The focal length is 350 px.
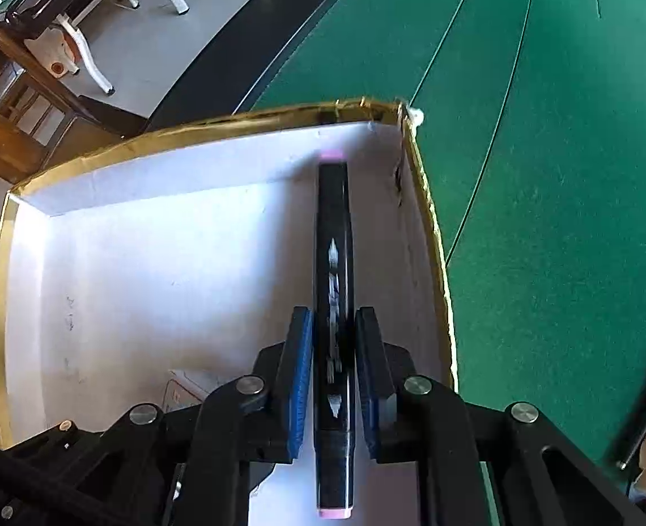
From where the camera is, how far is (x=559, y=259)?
0.445 ft

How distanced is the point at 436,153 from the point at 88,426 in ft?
0.790

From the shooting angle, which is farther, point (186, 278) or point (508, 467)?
point (186, 278)

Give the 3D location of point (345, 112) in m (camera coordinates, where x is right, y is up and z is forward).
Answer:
(0.008, 0.056, 0.122)

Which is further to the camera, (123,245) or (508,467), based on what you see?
(123,245)

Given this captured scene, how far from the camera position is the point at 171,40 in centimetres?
123.3

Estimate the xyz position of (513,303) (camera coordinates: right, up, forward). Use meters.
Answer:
(0.083, -0.019, 0.136)

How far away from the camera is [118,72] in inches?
49.72

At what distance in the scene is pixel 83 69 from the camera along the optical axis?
4.436ft

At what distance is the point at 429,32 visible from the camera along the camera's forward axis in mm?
176

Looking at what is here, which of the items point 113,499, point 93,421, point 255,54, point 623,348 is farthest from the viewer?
point 255,54

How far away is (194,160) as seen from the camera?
142 millimetres

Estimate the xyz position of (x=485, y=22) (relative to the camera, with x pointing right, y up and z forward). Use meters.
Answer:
(0.106, 0.155, 0.171)

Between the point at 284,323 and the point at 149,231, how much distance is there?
86 millimetres

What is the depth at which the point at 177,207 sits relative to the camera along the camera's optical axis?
0.164 meters

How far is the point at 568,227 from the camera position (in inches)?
5.42

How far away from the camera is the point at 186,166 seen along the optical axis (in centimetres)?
14.5

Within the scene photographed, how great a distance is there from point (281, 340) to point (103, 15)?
249.0cm

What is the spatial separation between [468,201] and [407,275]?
0.154 ft

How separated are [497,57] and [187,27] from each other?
5.218ft

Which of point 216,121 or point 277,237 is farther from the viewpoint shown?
point 277,237

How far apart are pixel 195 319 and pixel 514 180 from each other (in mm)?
164

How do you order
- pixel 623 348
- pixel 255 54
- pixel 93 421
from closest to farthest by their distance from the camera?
pixel 623 348, pixel 93 421, pixel 255 54
